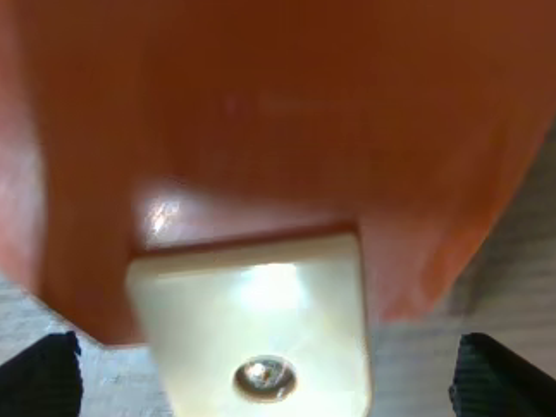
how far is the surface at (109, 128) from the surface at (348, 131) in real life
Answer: 3.2cm
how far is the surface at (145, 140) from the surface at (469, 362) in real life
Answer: 6.2cm
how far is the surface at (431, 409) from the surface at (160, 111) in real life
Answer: 8.8cm
